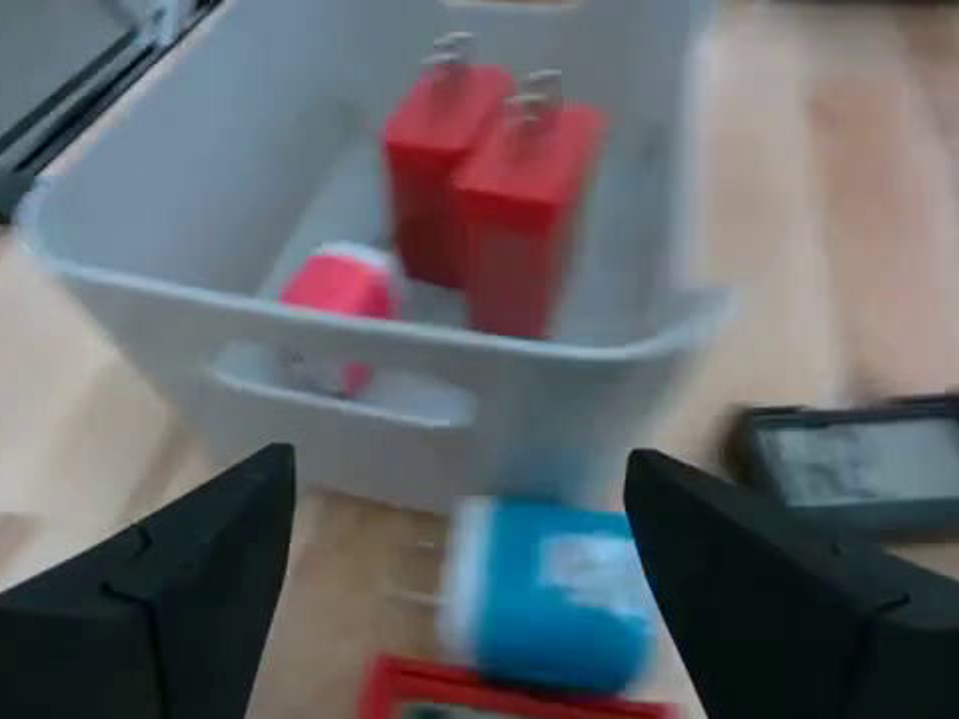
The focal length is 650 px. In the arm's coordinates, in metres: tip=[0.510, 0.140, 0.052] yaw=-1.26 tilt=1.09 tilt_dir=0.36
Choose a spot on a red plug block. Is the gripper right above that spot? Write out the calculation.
Red plug block: at (524, 176)
Spot straight below the gripper: (468, 553)
Gap right in the image ≈ 0.021 m
Gap up in the image ≈ 0.092 m
Image right, in the arm's axes = (cos(yaw), sin(yaw)) = (cos(-1.26), sin(-1.26)) = (0.306, -0.952)
Image up, in the arm's axes = (-sin(yaw), cos(yaw)) = (0.952, 0.306)
Move = gap right * image right + gap up * image up = 0.021 * (0.306, -0.952) + 0.092 * (0.952, 0.306) = (0.094, 0.008) m
Target = tip + move = (0.510, 0.140) + (0.094, 0.008) = (0.604, 0.148) m
Length of the move = sqrt(0.094^2 + 0.008^2) = 0.094 m
Lined up (within 0.02 m)? 0.094 >= 0.02, so no
